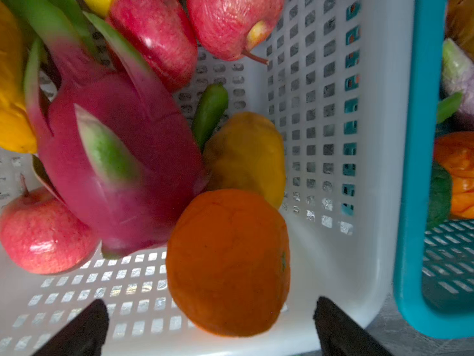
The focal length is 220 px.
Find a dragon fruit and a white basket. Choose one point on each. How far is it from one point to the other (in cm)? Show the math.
Dragon fruit: pixel (120, 160), depth ≈ 9.2 cm
White basket: pixel (331, 234), depth ≈ 13.3 cm
Gap across the image ≈ 11.9 cm
Depth gap = 13.3 - 9.2 = 4.1 cm
Straight-line distance = √(gap across the image² + depth gap²) = √(11.9² + 4.1²) = 12.6 cm
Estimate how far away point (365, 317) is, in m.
0.114
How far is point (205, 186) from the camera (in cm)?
13.8
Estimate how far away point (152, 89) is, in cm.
11.1
